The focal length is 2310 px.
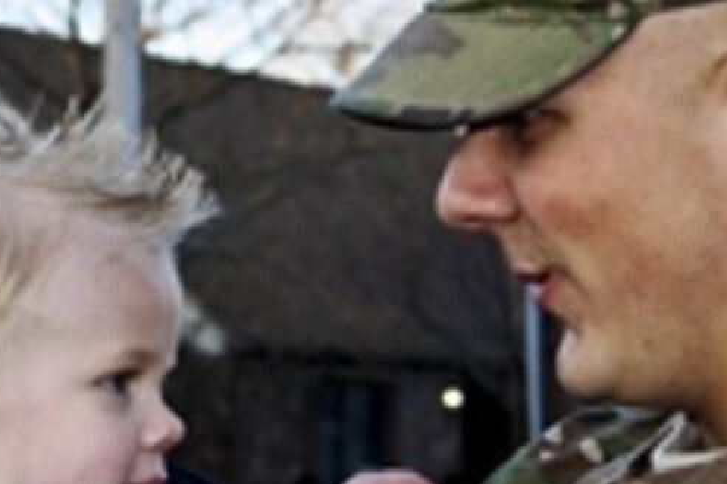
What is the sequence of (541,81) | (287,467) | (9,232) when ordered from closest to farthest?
(541,81) < (9,232) < (287,467)

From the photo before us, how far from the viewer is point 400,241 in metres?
35.7

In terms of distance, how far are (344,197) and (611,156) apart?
1303 inches

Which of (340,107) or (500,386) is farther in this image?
(500,386)

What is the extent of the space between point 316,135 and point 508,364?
5509 millimetres

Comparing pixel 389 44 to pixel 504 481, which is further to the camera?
pixel 504 481

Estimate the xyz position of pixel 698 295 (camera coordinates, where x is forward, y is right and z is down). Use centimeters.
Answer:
(199, 29, 5)

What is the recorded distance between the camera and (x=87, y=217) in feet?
8.04

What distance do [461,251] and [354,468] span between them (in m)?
4.77

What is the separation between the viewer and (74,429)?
7.79ft

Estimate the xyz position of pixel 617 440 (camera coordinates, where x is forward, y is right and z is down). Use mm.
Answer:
(2525, 278, 218)

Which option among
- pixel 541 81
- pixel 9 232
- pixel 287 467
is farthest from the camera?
pixel 287 467

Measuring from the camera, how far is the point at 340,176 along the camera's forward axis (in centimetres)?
3452

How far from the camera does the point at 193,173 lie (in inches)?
101

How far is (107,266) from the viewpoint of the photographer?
242 cm

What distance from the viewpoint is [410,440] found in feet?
124

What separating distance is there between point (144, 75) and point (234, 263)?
24.2ft

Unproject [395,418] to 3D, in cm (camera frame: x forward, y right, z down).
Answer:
(3782, 53, 291)

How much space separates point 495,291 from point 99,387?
108ft

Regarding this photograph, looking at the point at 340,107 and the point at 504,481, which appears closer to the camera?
the point at 340,107

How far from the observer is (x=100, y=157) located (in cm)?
254

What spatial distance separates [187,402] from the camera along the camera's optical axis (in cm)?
3316

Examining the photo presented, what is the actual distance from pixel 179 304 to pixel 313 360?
33.5 meters
